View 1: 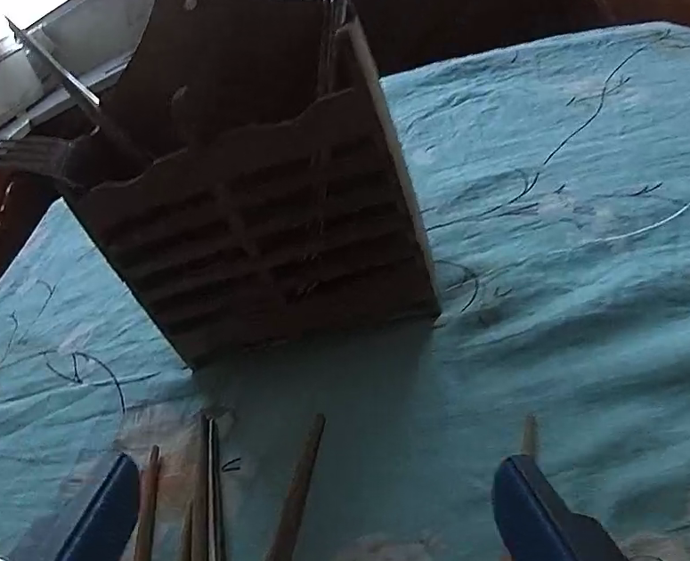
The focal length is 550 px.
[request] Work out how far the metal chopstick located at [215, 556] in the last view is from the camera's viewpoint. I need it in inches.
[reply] Somewhere near 7.5 inches.
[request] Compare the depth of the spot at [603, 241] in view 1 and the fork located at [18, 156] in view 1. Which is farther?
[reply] The spot at [603, 241] in view 1, it's more distant.
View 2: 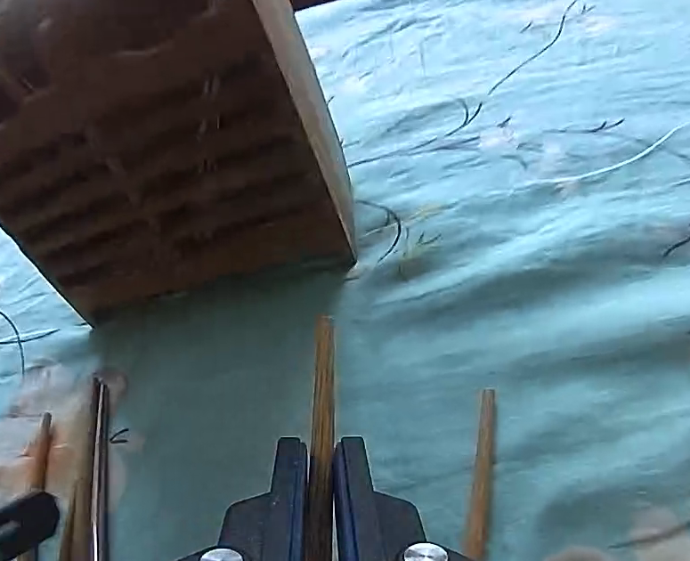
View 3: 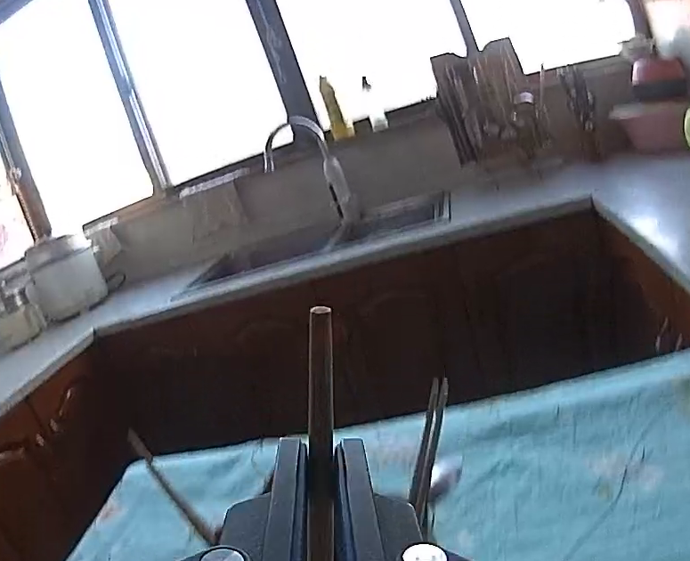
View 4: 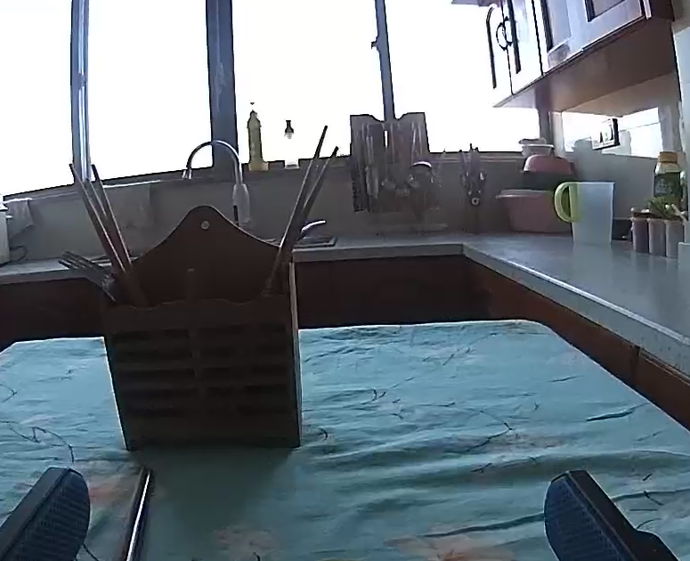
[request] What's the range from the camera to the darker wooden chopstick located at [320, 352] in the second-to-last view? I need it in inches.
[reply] Roughly 5.8 inches.
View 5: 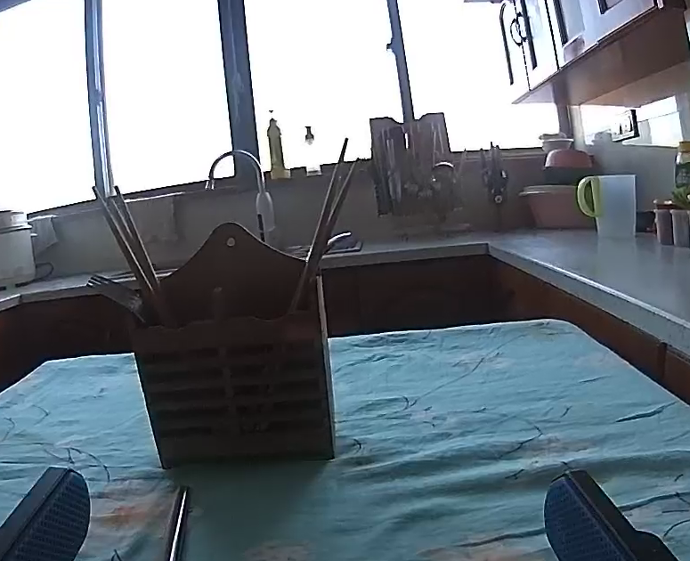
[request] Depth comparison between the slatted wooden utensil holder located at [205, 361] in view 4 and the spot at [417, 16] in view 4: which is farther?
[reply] The spot at [417, 16] in view 4 is further.
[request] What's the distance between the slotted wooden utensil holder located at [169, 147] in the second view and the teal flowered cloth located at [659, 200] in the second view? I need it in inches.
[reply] Approximately 7.7 inches.
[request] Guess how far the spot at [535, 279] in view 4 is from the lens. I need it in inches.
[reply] The spot at [535, 279] in view 4 sits about 33.4 inches away.
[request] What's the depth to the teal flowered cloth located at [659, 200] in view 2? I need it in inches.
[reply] About 7.8 inches from the camera.
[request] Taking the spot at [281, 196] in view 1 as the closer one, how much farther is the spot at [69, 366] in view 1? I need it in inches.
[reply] That's about 4.4 inches.
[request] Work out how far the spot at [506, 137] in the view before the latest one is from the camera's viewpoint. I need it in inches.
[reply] I'd say 83.3 inches.
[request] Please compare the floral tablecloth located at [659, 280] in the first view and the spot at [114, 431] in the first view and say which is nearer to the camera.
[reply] That's the floral tablecloth located at [659, 280] in the first view.
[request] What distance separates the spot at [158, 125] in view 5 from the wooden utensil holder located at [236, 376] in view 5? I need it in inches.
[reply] I get 81.2 inches.
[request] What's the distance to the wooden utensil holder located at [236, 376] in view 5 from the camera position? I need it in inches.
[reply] The wooden utensil holder located at [236, 376] in view 5 sits about 15.6 inches away.
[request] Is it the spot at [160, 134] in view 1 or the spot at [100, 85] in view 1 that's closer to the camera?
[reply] It's the spot at [160, 134] in view 1.
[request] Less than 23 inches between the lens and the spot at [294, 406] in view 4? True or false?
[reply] true
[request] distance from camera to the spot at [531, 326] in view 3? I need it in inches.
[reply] The spot at [531, 326] in view 3 sits about 50.9 inches away.
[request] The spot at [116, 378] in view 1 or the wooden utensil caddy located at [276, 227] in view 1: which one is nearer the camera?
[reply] I'd say the wooden utensil caddy located at [276, 227] in view 1.
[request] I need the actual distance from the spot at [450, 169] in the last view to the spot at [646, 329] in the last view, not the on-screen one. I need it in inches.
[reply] ~50.1 inches
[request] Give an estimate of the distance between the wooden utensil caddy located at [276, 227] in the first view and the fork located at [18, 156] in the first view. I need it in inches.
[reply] Looks like 5.0 inches.
